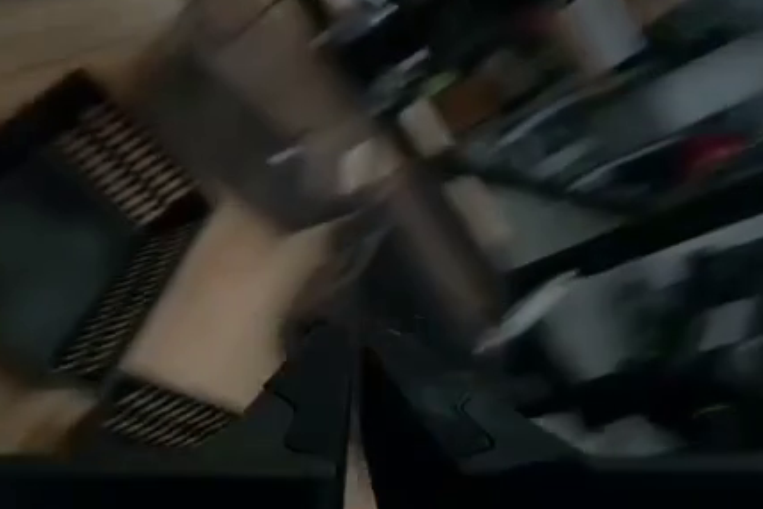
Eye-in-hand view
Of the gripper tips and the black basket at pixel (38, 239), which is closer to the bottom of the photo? the gripper tips
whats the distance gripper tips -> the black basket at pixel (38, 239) ~26.2 centimeters
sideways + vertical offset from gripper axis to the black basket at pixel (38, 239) left by 15.8 centimeters, then down by 5.0 centimeters
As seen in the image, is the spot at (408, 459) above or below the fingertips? below
